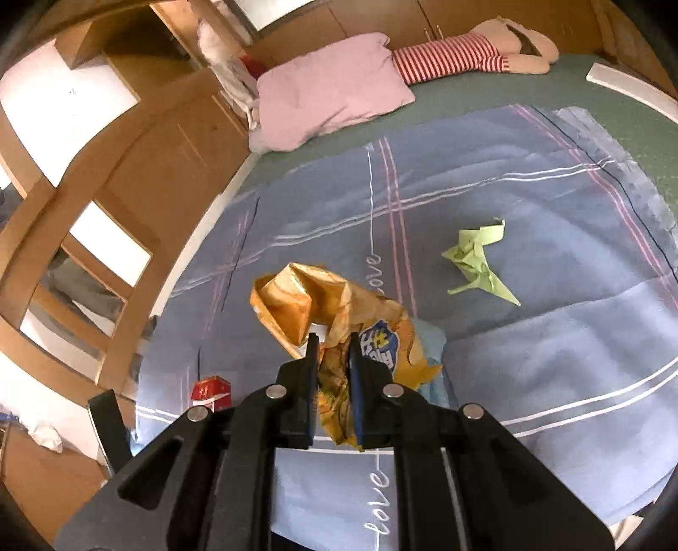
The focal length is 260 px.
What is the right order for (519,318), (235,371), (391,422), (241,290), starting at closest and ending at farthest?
(391,422)
(519,318)
(235,371)
(241,290)

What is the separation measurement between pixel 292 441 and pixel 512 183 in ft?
1.337

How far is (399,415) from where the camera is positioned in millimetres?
66

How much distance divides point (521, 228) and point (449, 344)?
175 millimetres

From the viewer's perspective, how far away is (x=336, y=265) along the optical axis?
37.8 centimetres

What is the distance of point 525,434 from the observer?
0.150 m

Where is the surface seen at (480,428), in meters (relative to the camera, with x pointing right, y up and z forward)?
(0.040, -0.043, 0.055)

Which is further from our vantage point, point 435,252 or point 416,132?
point 416,132

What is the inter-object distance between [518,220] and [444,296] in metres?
0.147

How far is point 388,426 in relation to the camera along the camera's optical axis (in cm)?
6.5

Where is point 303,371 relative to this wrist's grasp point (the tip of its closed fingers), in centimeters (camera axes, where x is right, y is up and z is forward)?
(-1.3, 0.2, -4.1)

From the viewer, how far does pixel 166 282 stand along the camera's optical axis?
606 millimetres

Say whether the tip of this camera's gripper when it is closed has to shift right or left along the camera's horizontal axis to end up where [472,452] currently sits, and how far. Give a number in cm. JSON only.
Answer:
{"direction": "right", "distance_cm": 3.4}

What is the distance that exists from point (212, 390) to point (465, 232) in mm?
360

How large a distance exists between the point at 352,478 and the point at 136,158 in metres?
0.846

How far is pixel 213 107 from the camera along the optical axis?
787 millimetres

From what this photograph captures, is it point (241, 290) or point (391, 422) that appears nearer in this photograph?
point (391, 422)

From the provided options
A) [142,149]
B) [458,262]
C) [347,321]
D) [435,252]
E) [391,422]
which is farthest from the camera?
[142,149]

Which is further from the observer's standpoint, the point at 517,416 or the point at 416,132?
the point at 416,132

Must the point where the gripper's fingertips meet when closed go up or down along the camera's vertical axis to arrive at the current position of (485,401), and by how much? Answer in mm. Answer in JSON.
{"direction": "down", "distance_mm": 77}

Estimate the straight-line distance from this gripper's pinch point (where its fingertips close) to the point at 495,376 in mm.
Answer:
170

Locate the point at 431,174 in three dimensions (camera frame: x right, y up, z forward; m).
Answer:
(0.160, 0.170, 0.396)

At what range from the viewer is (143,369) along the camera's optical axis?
1.576ft

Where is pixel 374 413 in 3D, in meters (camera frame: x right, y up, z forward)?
(0.012, -0.041, 0.069)

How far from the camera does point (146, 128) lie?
537 millimetres

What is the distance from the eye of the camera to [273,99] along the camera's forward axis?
736mm

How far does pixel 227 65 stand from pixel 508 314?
131.1cm
